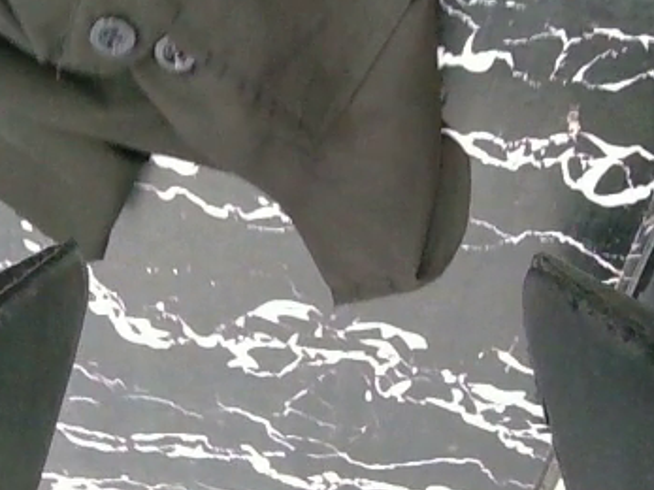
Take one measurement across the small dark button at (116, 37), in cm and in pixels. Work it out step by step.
Real size ≈ 1.3 cm
Edges: (89, 37), (136, 37)
Apparent size = 136 − 89 = 47 px
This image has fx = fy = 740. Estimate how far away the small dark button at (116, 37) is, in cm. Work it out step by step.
Distance from the camera = focal length × real size / apparent size = 740 × 1.3 / 47 = 20.5 cm
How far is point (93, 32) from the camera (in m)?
0.207
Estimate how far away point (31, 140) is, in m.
0.273
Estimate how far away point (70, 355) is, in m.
0.143
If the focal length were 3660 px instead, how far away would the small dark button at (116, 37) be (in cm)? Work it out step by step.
Distance from the camera = focal length × real size / apparent size = 3660 × 1.3 / 47 = 101.2 cm
